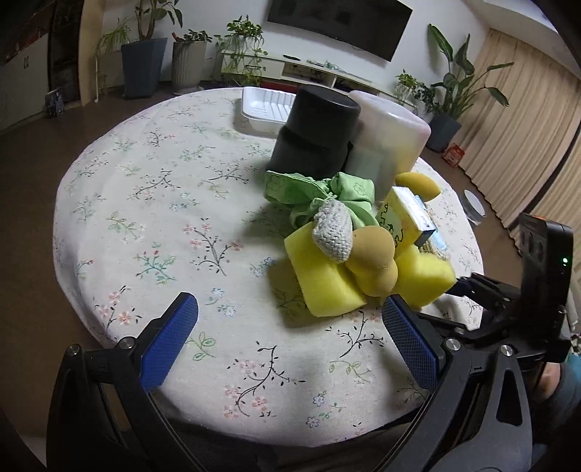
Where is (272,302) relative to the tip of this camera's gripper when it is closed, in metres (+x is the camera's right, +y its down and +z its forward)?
(-0.012, 0.019, 0.035)

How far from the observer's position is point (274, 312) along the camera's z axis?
0.526ft

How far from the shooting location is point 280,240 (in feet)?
0.67

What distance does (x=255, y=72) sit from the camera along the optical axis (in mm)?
1456

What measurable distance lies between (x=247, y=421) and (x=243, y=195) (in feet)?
0.67

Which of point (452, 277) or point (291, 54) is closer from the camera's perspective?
point (452, 277)

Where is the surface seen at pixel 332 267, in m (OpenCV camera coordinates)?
(0.028, 0.023, 0.141)

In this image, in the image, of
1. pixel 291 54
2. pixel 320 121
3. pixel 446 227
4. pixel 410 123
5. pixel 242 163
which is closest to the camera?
pixel 320 121

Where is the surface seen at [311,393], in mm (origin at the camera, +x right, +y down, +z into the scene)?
(15, 110, 124)

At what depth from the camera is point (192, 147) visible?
26.3 centimetres

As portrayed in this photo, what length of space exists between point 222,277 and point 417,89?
8.901ft

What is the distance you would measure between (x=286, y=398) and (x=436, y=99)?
3.06 m

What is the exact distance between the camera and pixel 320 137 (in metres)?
0.20

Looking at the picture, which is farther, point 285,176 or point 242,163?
point 242,163

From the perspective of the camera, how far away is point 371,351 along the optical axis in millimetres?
154

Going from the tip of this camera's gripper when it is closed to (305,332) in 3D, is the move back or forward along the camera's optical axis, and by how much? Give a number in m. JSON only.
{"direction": "forward", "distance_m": 0.025}

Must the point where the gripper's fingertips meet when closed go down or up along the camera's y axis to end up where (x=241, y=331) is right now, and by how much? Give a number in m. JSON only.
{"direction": "down", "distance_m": 0.035}

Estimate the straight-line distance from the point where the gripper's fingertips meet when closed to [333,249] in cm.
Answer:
3.6

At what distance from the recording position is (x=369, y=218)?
0.17 metres

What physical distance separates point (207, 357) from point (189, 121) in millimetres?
338

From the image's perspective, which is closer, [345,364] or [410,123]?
[345,364]

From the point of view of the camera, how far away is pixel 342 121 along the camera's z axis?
19.2cm

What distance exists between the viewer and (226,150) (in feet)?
0.91

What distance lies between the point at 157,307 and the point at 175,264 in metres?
0.04

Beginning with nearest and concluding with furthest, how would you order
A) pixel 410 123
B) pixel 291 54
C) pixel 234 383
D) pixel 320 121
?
pixel 234 383
pixel 320 121
pixel 410 123
pixel 291 54

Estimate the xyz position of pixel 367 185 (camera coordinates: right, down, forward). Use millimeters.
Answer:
(72, -43, 195)

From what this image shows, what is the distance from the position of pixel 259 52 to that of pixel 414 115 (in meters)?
1.75
